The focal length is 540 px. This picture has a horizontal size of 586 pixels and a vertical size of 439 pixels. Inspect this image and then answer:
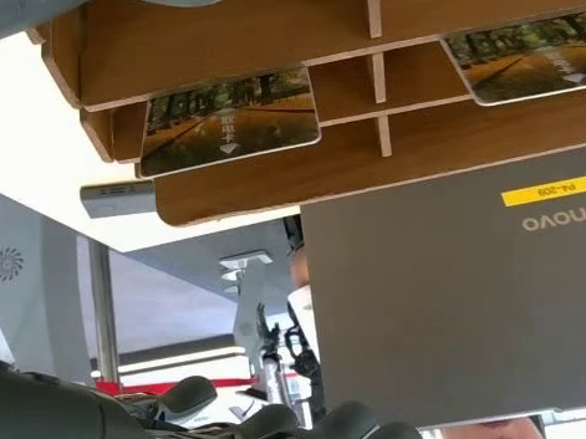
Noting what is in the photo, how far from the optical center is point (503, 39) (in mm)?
160

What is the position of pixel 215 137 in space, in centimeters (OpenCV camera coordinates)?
(-2.2, -2.3, 15.0)

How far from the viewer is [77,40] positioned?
6.70 inches

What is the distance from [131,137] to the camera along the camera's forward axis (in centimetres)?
18.9

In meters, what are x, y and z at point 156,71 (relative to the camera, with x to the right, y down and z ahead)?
(-0.043, -0.046, 0.168)

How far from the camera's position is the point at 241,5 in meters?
0.174

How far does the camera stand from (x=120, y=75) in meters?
0.169

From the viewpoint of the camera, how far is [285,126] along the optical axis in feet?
0.484

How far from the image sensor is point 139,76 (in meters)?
0.168

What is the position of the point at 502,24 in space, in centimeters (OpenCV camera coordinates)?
(6.1, -5.7, 16.1)

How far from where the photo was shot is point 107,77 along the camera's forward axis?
17.0 cm

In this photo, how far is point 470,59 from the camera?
0.505ft
